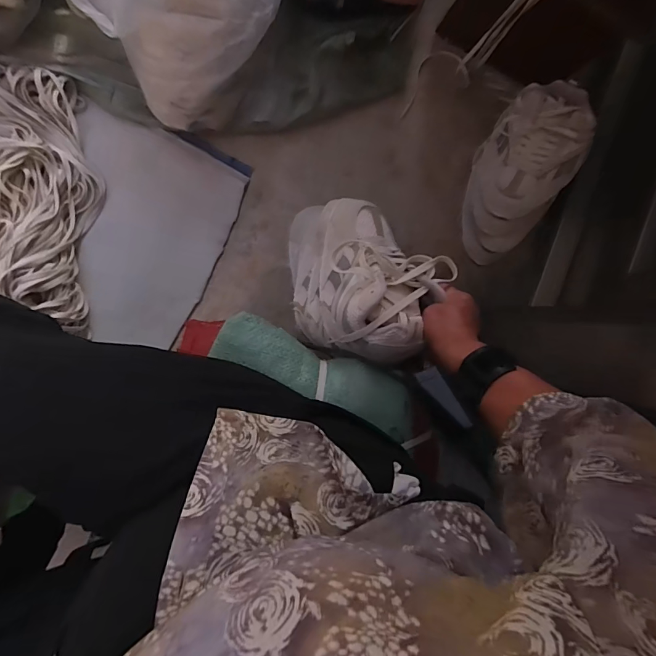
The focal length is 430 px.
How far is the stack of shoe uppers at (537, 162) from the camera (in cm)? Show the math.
Edges: (587, 93), (465, 250)
Physical span: about 35.6 cm
Apparent span = sqrt((587 - 465)^2 + (250 - 93)^2) = 199 px
Distance = focal length * physical span / apparent span = 430 * 35.6 / 199 = 76.9 cm
